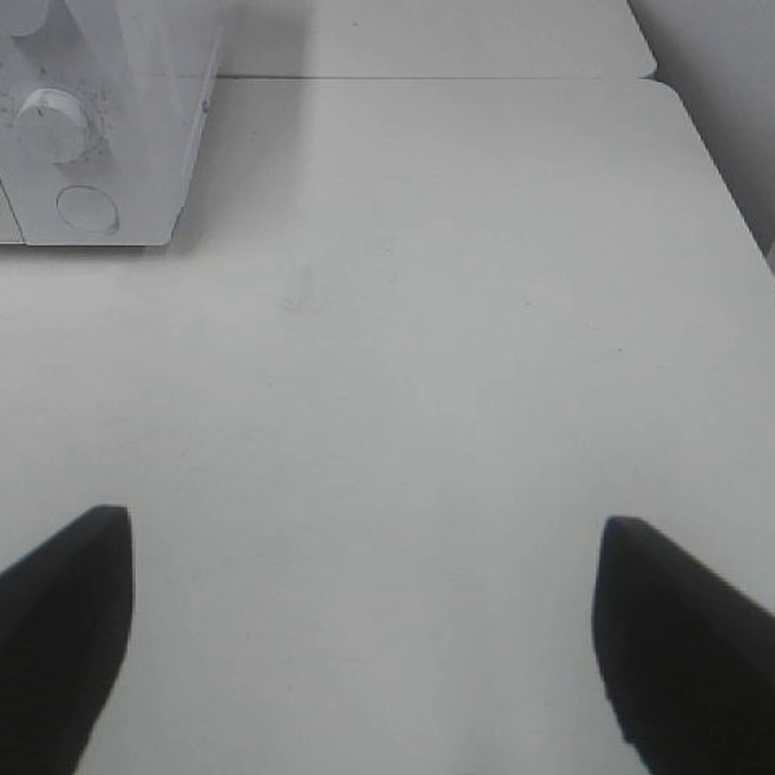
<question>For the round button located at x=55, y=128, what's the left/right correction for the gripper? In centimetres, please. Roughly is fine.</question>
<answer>16 centimetres to the left</answer>
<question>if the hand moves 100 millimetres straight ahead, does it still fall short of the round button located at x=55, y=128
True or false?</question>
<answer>True</answer>
